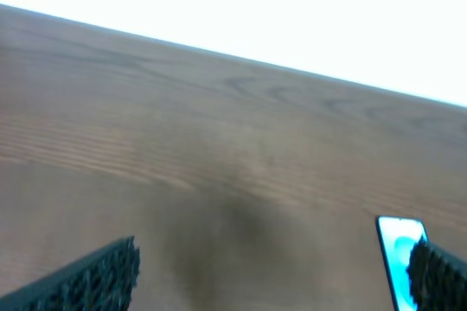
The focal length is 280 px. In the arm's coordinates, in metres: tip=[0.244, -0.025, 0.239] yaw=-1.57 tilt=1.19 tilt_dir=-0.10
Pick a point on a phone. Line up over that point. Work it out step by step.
Phone: pixel (401, 231)
Where the gripper would land: below the picture
Gap right in the picture ≈ 0.240 m
Gap up in the picture ≈ 0.146 m
Picture right, in the arm's axes = (cos(yaw), sin(yaw)) = (cos(-1.57), sin(-1.57)) = (0.001, -1.000)
Picture up, in the arm's axes = (-sin(yaw), cos(yaw)) = (1.000, 0.001)
Move = gap right * picture right + gap up * picture up = 0.240 * (0.001, -1.000) + 0.146 * (1.000, 0.001) = (0.146, -0.240) m
Goal = tip + move = (0.244, -0.025) + (0.146, -0.240) = (0.390, -0.265) m
Distance to move = sqrt(0.146^2 + (-0.240)^2) = 0.281 m
Lined up already (within 0.02 m)? 0.281 >= 0.02, so no
